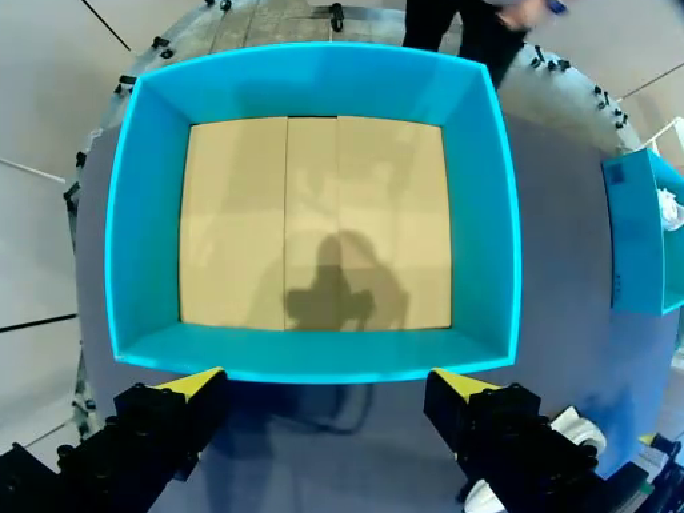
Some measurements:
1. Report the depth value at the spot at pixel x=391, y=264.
Roughly 34.2 centimeters.
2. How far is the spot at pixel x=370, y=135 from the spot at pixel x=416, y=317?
Best guess: 24.2 centimeters.
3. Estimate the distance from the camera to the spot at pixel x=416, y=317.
It's about 34.1 centimeters away.
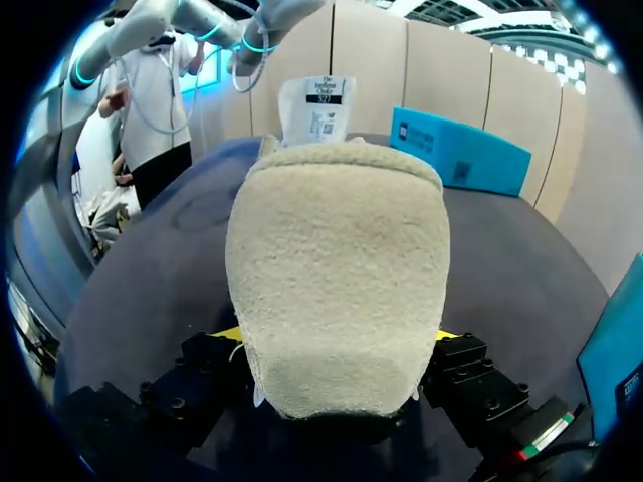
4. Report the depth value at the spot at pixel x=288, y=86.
Roughly 12.4 centimeters.
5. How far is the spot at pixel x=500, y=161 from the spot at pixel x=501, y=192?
Best guess: 9.4 centimeters.
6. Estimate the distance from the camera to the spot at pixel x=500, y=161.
It's about 35.4 centimeters away.
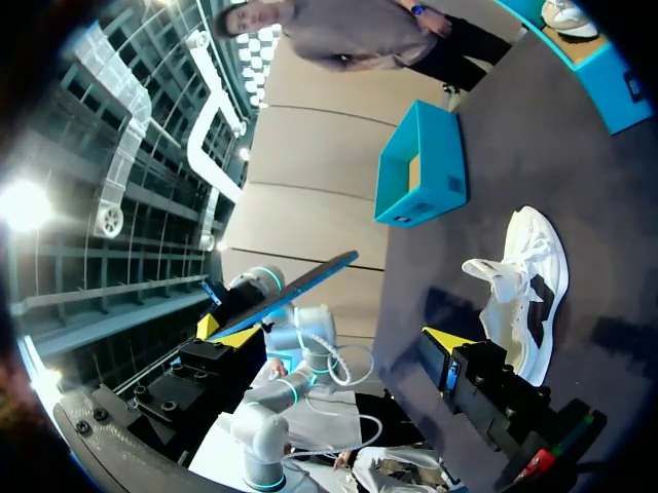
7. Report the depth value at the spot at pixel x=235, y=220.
Roughly 169.9 centimeters.
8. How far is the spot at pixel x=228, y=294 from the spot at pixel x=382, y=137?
Best guess: 204.3 centimeters.
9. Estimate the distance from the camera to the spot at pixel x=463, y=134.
It's about 47.1 centimeters away.
